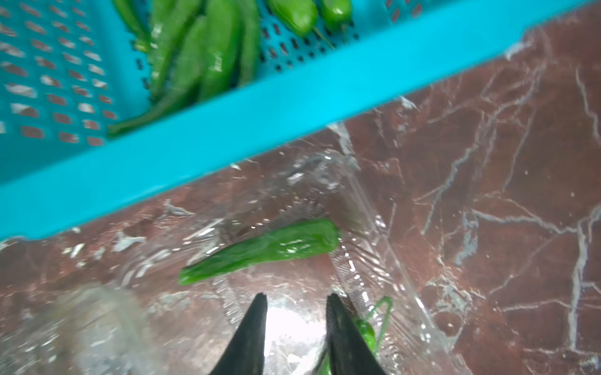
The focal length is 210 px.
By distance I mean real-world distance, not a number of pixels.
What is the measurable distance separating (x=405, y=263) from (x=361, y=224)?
0.041 m

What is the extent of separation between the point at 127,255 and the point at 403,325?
21.1 centimetres

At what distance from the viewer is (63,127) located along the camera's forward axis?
11.5 centimetres

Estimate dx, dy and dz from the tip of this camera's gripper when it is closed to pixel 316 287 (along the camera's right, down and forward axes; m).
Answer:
(0.015, 0.020, 0.060)

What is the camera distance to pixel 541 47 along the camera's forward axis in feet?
0.524

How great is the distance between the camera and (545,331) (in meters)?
0.149

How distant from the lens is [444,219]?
15.5 centimetres

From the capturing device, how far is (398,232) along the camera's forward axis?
0.511 ft

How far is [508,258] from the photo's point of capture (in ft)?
0.500

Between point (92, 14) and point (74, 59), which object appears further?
point (92, 14)

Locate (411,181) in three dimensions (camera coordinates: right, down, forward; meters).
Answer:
(0.087, -0.002, 0.157)

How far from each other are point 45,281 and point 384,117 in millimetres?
285

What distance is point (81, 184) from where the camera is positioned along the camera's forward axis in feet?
0.183

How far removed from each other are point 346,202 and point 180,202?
12.6cm

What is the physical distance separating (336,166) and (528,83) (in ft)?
0.513

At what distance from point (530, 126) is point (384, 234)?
133 millimetres

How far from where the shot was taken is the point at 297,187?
6.28 inches

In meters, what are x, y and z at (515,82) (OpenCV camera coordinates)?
(0.167, -0.072, 0.159)

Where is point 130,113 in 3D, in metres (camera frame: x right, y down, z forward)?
(-0.125, -0.050, 0.159)

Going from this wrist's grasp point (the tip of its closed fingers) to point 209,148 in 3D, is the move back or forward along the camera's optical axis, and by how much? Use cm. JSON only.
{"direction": "back", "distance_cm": 4.0}

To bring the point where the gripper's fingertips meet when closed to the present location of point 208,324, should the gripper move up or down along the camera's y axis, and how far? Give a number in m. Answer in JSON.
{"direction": "down", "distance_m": 0.046}

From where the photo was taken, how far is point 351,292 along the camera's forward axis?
15.4 cm

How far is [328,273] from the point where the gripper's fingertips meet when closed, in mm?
66
